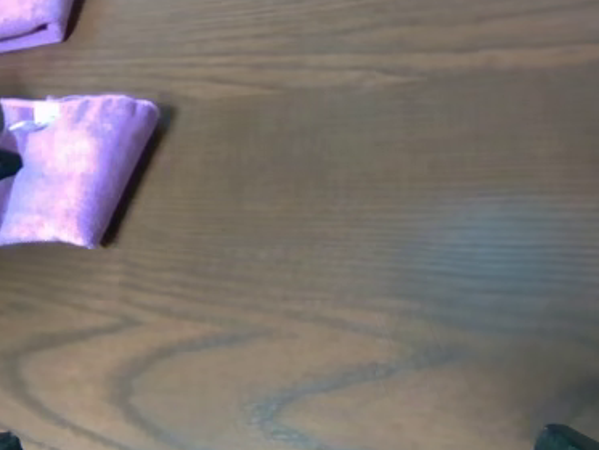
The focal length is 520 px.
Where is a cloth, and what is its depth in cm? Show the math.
Position in the image: (77, 137)
Edges: (11, 242), (80, 97)
Span in the image = sqrt((80 - 11)^2 + (242 - 97)^2) = 161 px
Actual span: about 11.9 cm
Depth = focal length * actual span / span in the image = 520 * 11.9 / 161 = 38.4 cm
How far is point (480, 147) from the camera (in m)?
0.303
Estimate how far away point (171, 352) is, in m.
0.318
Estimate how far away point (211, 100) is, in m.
0.393
